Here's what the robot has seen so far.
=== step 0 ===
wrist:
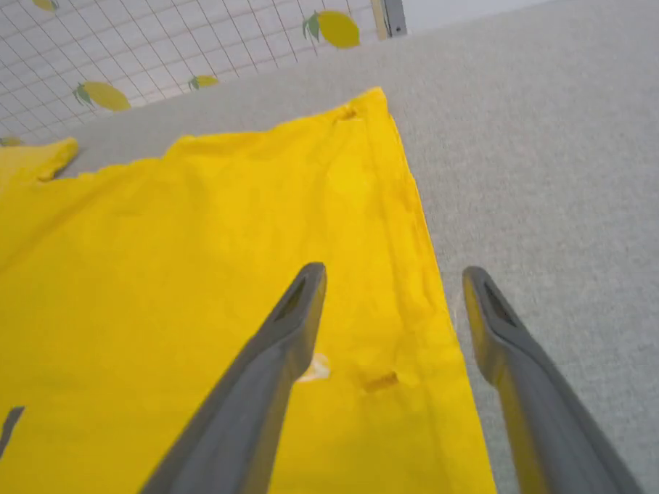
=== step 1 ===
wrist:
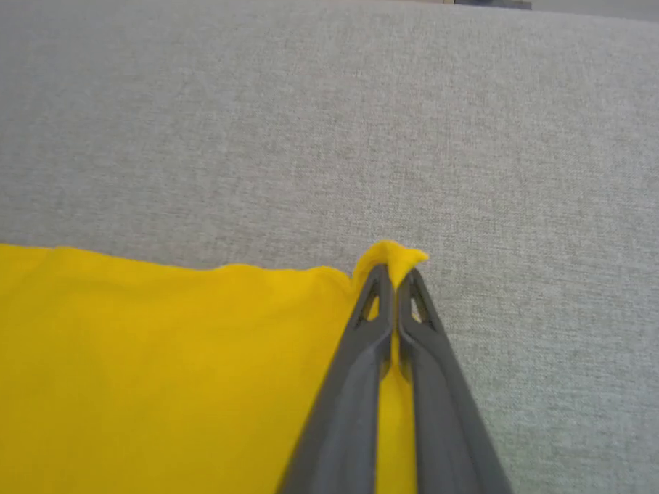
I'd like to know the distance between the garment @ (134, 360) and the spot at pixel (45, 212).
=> 0.082 meters
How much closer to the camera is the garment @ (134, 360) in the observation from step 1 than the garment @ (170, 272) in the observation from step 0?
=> 0.082 meters
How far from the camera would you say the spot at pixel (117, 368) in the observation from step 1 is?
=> 0.134 meters
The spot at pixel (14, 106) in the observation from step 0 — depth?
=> 0.972 meters
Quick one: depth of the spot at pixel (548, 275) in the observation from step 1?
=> 0.127 meters
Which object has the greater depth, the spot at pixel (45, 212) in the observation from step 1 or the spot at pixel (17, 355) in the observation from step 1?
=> The spot at pixel (45, 212) in the observation from step 1
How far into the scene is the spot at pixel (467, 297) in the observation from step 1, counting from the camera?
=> 0.128 meters
